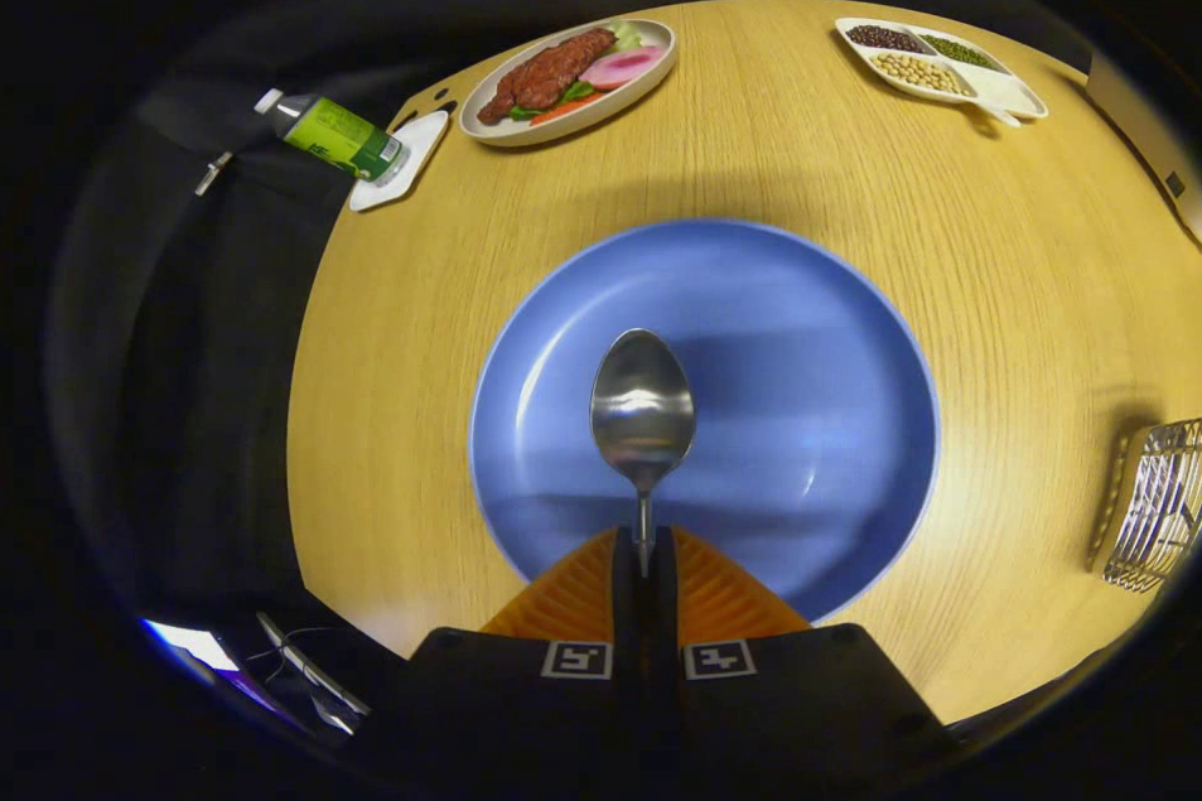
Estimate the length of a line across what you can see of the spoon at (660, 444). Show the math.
True span ≈ 3.2 cm
Opposite edges: (608, 463), (694, 433)
Span in pixels = √((694 − 608)² + (463 − 433)²) = 91 px
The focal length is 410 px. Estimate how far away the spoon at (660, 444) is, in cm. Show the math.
Depth = focal length × true span ÷ span in pixels = 410 × 3.2 ÷ 91 = 14.4 cm
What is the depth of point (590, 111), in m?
0.22
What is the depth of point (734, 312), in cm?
17.8
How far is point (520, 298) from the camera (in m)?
0.23
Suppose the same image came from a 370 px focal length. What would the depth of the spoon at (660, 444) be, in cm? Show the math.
Depth = focal length × true span ÷ span in pixels = 370 × 3.2 ÷ 91 = 13.0 cm
